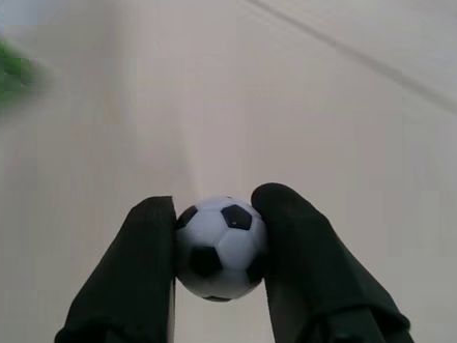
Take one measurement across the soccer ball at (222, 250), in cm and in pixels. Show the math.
Physical span ≈ 2.1 cm
Opposite edges: (220, 197), (224, 301)
Span in the image = √((224 − 220)² + (301 − 197)²) = 104 px
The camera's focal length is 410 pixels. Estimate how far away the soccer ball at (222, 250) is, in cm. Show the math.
Depth = focal length × physical span ÷ span in the image = 410 × 2.1 ÷ 104 = 8.3 cm
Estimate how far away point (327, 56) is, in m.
0.26
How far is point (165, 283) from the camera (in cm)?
6.5
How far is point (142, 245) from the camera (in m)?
0.07
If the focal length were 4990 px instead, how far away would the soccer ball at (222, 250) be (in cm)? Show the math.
Depth = focal length × physical span ÷ span in the image = 4990 × 2.1 ÷ 104 = 100.8 cm
